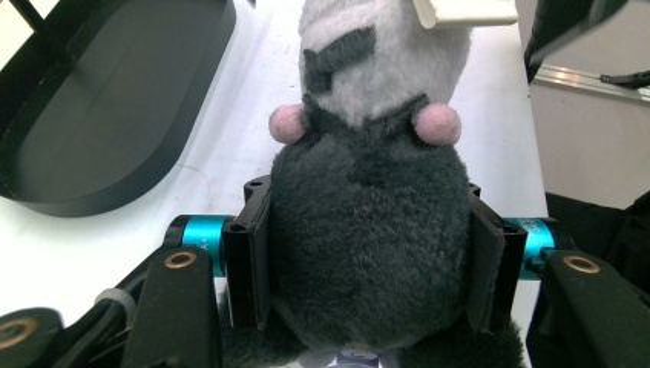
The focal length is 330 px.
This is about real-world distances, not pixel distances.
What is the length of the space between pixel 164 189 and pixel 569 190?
1002 mm

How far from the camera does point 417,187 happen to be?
6.3cm

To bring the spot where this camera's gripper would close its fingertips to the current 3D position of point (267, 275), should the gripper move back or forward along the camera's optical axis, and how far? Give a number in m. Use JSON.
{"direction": "back", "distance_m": 0.041}

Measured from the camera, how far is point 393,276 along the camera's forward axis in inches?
2.47

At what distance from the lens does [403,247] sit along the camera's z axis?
6.2 centimetres

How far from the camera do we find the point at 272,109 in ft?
0.986

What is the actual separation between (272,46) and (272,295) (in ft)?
1.020

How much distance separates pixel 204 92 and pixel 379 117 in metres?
0.274

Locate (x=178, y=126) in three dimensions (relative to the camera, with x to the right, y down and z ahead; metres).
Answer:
(-0.117, -0.046, 0.265)

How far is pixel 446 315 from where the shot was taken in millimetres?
70

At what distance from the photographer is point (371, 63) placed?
0.065 meters

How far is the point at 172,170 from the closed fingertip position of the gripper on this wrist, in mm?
209

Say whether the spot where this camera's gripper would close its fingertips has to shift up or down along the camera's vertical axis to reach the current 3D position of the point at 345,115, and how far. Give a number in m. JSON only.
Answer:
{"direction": "up", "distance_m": 0.021}

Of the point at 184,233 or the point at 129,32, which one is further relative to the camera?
the point at 129,32

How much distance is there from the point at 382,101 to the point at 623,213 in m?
0.500

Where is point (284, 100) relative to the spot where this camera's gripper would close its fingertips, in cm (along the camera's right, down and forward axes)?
(-4.7, -8.4, 19.2)

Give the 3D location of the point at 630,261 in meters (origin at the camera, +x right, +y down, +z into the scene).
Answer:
(0.343, 0.087, 0.372)

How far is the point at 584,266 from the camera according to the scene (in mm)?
65

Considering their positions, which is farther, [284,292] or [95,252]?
[95,252]

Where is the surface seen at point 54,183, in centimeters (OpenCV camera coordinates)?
(-21.7, -0.1, 26.4)

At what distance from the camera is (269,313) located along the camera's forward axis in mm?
80

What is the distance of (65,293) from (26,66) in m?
0.204

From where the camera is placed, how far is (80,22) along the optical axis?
1.102 feet

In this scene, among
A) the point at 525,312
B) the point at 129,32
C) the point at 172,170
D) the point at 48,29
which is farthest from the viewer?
the point at 129,32

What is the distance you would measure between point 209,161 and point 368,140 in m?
0.235

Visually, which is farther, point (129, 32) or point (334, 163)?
point (129, 32)

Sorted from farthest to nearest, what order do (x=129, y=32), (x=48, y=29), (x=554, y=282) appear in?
(x=129, y=32) → (x=48, y=29) → (x=554, y=282)
